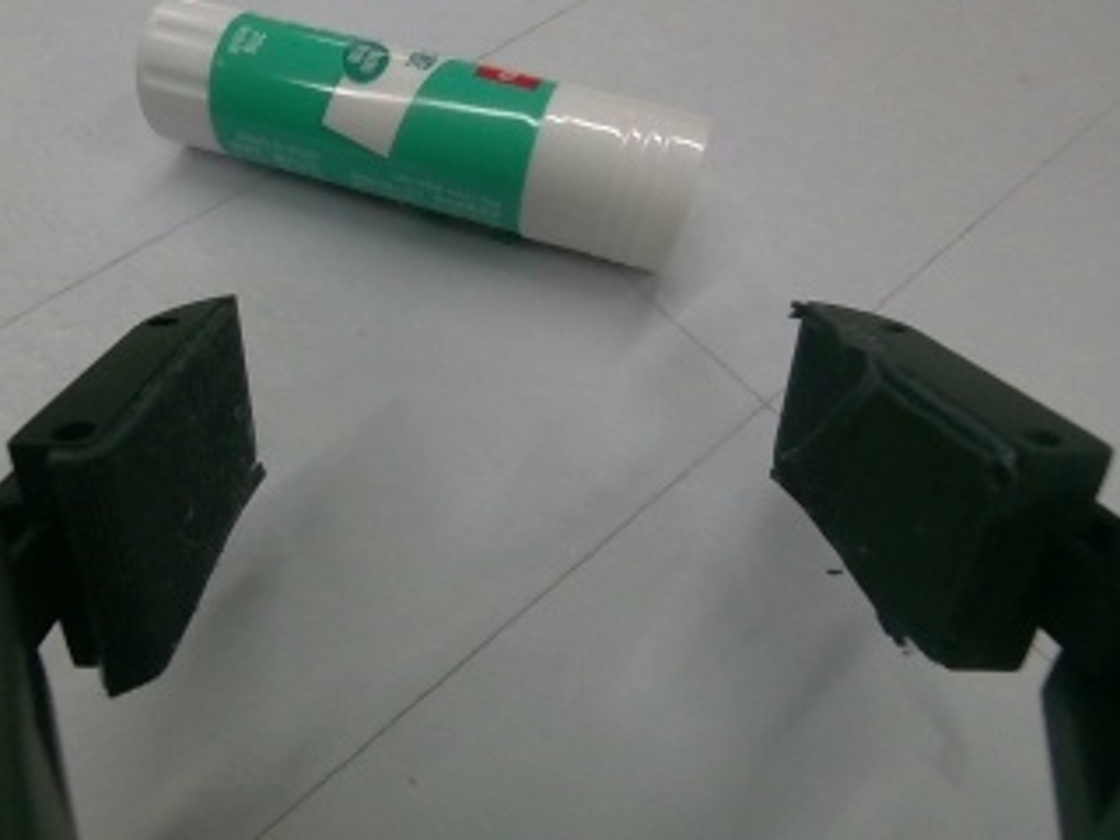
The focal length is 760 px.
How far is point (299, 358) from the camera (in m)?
0.13
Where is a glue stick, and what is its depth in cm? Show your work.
Location: (561, 162)
Opposite edges: (137, 58), (690, 196)
Span in the image = √((690 - 137)² + (196 - 58)²) = 570 px
Physical span ≈ 9.6 cm
Distance = focal length · physical span / span in the image = 760 · 9.6 / 570 = 12.8 cm
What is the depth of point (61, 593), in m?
0.07
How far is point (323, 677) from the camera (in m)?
0.10
